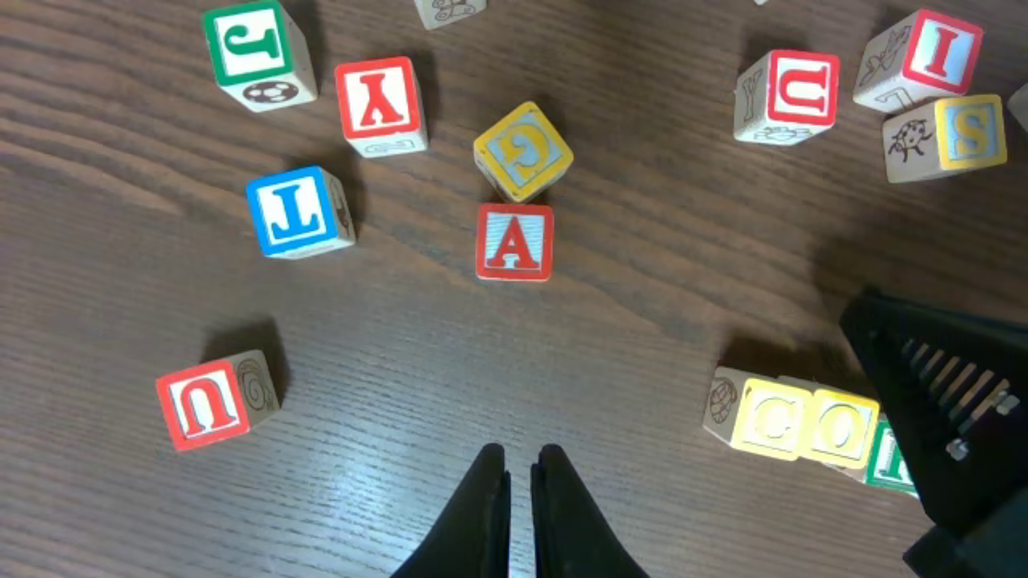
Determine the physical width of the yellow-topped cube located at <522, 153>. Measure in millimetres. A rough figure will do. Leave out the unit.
33
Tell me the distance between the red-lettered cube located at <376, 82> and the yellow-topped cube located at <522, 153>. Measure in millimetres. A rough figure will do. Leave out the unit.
63
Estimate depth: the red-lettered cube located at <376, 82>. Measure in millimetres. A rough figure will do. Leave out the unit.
203
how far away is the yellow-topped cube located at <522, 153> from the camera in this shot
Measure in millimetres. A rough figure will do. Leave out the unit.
207
